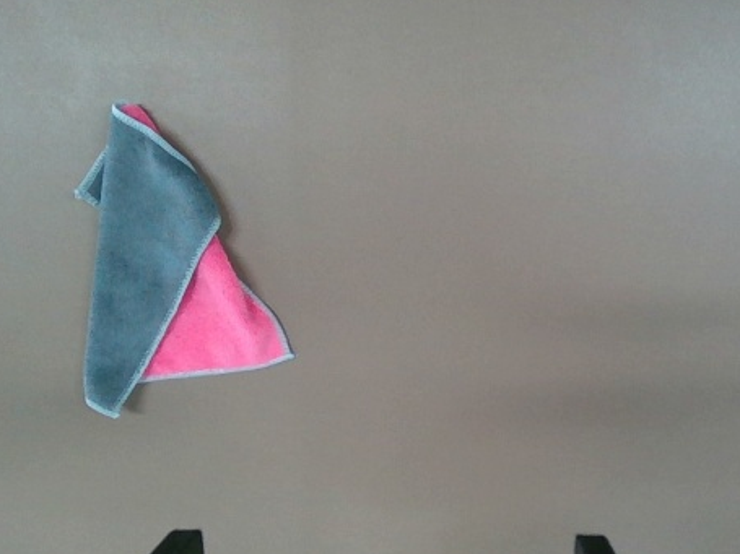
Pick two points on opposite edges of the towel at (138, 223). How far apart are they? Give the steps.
True size ≈ 21.7 cm
Opposite edges: (109, 132), (189, 376)
Size in the image = √((189 − 109)² + (376 − 132)²) = 257 px
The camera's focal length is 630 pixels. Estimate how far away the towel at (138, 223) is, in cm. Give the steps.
Depth = focal length × true size / size in the image = 630 × 21.7 / 257 = 53.2 cm
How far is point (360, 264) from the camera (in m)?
0.556
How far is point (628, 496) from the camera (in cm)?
62.6
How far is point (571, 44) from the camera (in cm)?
52.0
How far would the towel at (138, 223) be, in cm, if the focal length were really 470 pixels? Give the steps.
Depth = focal length × true size / size in the image = 470 × 21.7 / 257 = 39.7 cm
